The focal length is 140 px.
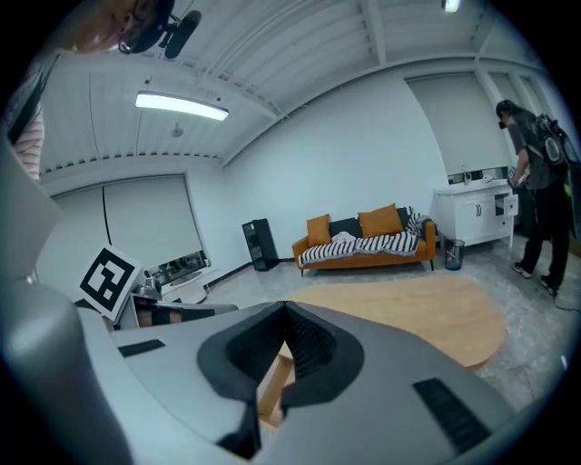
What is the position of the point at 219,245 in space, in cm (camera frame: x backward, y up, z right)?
(-287.1, -23.6, -152.5)

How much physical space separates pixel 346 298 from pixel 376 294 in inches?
5.78

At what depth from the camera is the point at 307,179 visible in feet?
7.14

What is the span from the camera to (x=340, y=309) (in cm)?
55.5

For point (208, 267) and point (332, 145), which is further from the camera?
point (208, 267)

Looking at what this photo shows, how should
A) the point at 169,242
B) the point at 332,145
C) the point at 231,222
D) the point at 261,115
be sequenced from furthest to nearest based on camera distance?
the point at 231,222 > the point at 169,242 > the point at 261,115 > the point at 332,145

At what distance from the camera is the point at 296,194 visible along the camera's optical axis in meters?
2.36

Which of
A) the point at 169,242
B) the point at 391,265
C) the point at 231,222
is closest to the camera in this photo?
the point at 391,265

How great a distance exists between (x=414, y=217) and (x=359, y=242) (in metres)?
0.78

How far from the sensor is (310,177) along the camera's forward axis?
2.14 meters

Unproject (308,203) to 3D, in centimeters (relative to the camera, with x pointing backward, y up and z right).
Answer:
(-228.4, 53.2, 35.1)

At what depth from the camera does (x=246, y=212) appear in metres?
3.12

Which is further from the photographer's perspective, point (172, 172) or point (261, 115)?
point (172, 172)

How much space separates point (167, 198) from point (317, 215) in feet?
9.74

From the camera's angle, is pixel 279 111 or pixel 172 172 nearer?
pixel 279 111

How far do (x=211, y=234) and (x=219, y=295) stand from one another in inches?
52.24

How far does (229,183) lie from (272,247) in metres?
2.00

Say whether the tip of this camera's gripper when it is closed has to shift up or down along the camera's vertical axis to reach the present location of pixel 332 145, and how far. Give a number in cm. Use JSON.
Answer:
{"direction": "up", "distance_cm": 141.1}

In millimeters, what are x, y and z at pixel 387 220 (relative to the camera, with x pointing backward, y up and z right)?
(-1510, 189, 1262)

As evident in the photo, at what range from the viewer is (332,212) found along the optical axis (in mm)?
2098

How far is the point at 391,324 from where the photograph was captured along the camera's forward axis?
1.212ft

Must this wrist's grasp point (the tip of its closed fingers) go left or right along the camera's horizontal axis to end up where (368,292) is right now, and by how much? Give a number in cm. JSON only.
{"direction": "right", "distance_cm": 40.5}

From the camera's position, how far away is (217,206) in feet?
9.56

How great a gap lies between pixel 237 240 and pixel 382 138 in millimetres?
3421

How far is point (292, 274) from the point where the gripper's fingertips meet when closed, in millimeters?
2182

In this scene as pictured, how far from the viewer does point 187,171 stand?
239.1 cm

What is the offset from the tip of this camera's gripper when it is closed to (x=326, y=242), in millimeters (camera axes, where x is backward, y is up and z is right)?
(-1827, -61, 567)
